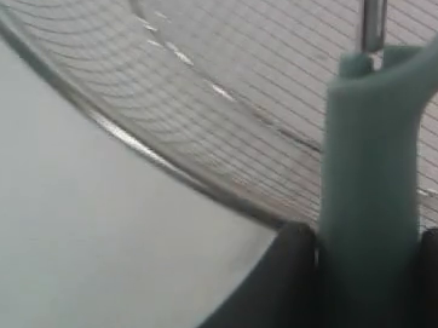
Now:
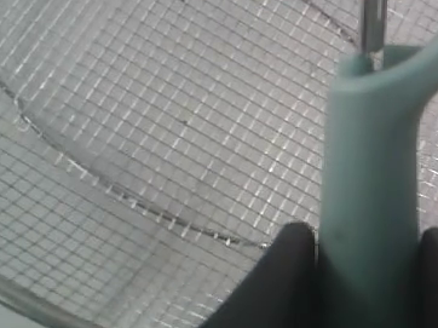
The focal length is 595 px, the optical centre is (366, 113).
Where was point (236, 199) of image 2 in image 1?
hidden
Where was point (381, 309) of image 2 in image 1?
moved
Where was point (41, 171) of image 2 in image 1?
[172, 87]
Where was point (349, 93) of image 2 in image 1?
moved
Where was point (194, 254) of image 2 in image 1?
hidden
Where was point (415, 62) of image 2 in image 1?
moved
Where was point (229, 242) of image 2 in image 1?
hidden
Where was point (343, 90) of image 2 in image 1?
moved
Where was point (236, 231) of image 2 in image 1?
hidden
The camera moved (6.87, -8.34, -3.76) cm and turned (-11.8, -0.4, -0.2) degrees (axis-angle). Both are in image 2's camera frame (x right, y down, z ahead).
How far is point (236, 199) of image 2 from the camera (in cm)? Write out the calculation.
Match in image 1: hidden, so can't triangulate
Depth ≈ 27.8 cm
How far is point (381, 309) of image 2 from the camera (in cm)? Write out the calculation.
Match in image 1: it moved, so can't triangulate
Depth ≈ 10.1 cm
